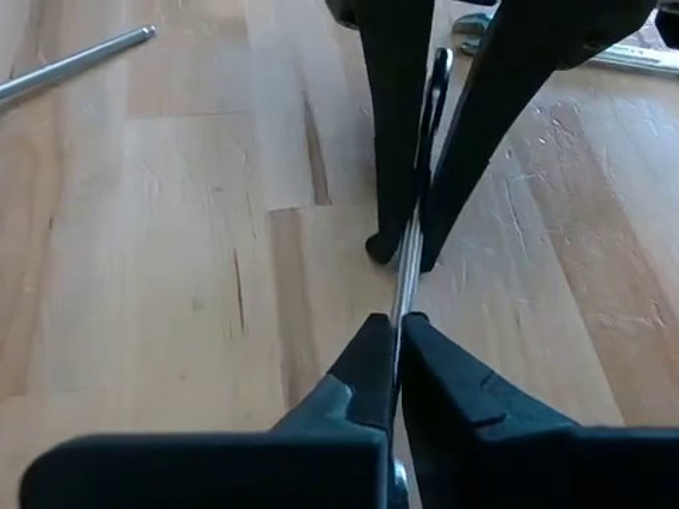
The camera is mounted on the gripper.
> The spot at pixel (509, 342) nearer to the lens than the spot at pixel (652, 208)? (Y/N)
Y.
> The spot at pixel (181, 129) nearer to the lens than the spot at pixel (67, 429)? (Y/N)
N.
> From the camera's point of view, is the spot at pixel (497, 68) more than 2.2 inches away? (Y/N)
Y.
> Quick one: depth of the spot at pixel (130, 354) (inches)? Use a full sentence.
The depth at the spot at pixel (130, 354) is 5 inches.
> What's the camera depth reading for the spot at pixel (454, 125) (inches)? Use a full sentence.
The image puts the spot at pixel (454, 125) at a depth of 5 inches.
